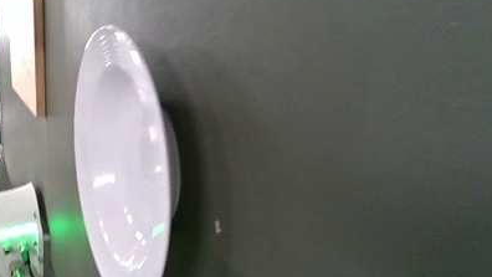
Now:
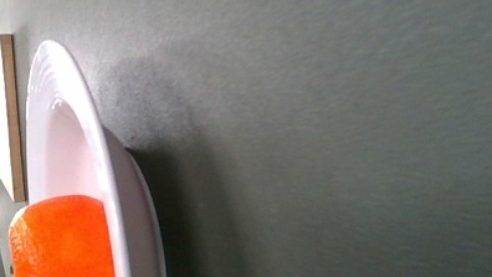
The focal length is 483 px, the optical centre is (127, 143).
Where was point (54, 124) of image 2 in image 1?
[103, 80]
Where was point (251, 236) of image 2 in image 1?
[236, 163]
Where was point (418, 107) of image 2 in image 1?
[312, 117]
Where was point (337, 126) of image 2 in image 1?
[282, 117]
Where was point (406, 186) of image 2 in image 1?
[304, 149]
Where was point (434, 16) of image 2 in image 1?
[322, 83]
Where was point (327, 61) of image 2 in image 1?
[282, 86]
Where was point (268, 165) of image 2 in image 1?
[249, 129]
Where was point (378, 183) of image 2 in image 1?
[295, 146]
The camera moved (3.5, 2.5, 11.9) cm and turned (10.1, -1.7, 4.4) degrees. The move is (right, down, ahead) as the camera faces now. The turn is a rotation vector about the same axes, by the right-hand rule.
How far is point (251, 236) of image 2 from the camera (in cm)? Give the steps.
Match in image 1: (236, 163)
Lens distortion: small
Without the rotation = (236, 163) rotated by (-10.1, 1.7, -4.4) degrees = (258, 241)
Shift in x = 258 - 251 = 7 px, too small to triangulate
Depth by eye ≈ 14.2 cm
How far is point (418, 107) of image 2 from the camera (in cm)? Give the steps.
Match in image 1: (312, 117)
Lens distortion: small
Without the rotation = (312, 117) rotated by (-10.1, 1.7, -4.4) degrees = (330, 188)
Shift in x = 330 - 418 = -88 px
Pixels from centre = 330 - 127 = 203 px
Depth = (focal length · move right - pixels from centre · move ahead) / shift = (483 · 3.5 - 203 · 11.9) / (-88) = (1690.5 - 2415.7) / (-88) = -725.2 / (-88) = 8.2 cm
